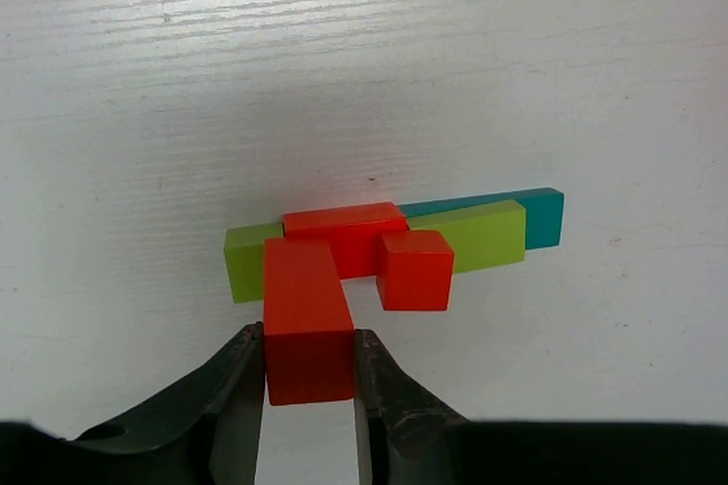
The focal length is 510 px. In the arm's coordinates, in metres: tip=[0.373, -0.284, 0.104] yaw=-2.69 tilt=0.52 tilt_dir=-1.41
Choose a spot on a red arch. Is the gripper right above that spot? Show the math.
Red arch: pixel (341, 225)
Where the gripper would land: (310, 339)
Gap right in the picture ≈ 0.021 m
Gap up in the picture ≈ 0.015 m
Picture right, in the arm's axes = (cos(yaw), sin(yaw)) = (cos(-2.69), sin(-2.69)) = (-0.900, -0.436)
Picture up, in the arm's axes = (-sin(yaw), cos(yaw)) = (0.436, -0.900)
Move = gap right * picture right + gap up * picture up = 0.021 * (-0.900, -0.436) + 0.015 * (0.436, -0.900) = (-0.012, -0.023) m
New position = tip + move = (0.373, -0.284) + (-0.012, -0.023) = (0.361, -0.307) m
Length of the move = sqrt((-0.012)^2 + (-0.023)^2) = 0.026 m
Lined up (within 0.02 m)? 0.026 >= 0.02, so no
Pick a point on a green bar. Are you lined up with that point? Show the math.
Green bar: pixel (489, 234)
Where the gripper would land: (310, 339)
Gap right in the picture ≈ 0.084 m
Gap up in the picture ≈ 0.010 m
Picture right, in the arm's axes = (cos(yaw), sin(yaw)) = (cos(-2.69), sin(-2.69)) = (-0.900, -0.436)
Picture up, in the arm's axes = (-sin(yaw), cos(yaw)) = (0.436, -0.900)
Move = gap right * picture right + gap up * picture up = 0.084 * (-0.900, -0.436) + 0.010 * (0.436, -0.900) = (-0.071, -0.046) m
New position = tip + move = (0.373, -0.284) + (-0.071, -0.046) = (0.302, -0.330) m
Length of the move = sqrt((-0.071)^2 + (-0.046)^2) = 0.085 m
Lined up (within 0.02 m)? 0.085 >= 0.02, so no
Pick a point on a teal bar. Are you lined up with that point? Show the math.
Teal bar: pixel (549, 212)
Where the gripper would land: (310, 339)
Gap right in the picture ≈ 0.117 m
Gap up in the picture ≈ 0.014 m
Picture right, in the arm's axes = (cos(yaw), sin(yaw)) = (cos(-2.69), sin(-2.69)) = (-0.900, -0.436)
Picture up, in the arm's axes = (-sin(yaw), cos(yaw)) = (0.436, -0.900)
Move = gap right * picture right + gap up * picture up = 0.117 * (-0.900, -0.436) + 0.014 * (0.436, -0.900) = (-0.099, -0.064) m
New position = tip + move = (0.373, -0.284) + (-0.099, -0.064) = (0.274, -0.348) m
Length of the move = sqrt((-0.099)^2 + (-0.064)^2) = 0.118 m
Lined up (within 0.02 m)? 0.118 >= 0.02, so no
